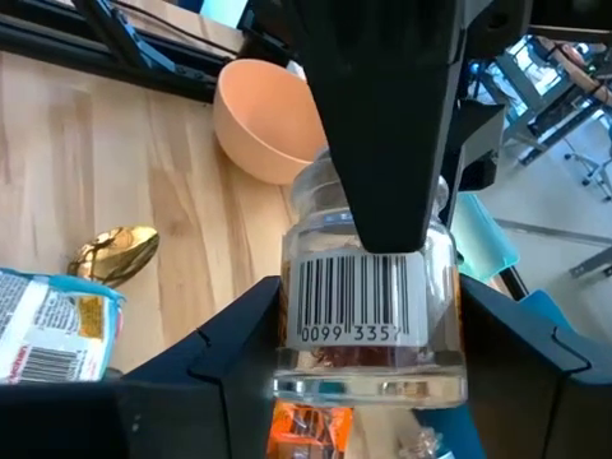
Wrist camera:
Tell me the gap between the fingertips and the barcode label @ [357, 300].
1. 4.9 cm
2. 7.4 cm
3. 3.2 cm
3
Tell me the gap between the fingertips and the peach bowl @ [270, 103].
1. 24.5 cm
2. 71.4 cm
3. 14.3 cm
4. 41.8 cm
4
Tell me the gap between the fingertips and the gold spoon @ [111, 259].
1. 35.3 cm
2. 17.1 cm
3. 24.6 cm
3
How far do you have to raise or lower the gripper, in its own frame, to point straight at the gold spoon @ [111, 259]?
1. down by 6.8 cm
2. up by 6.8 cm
1
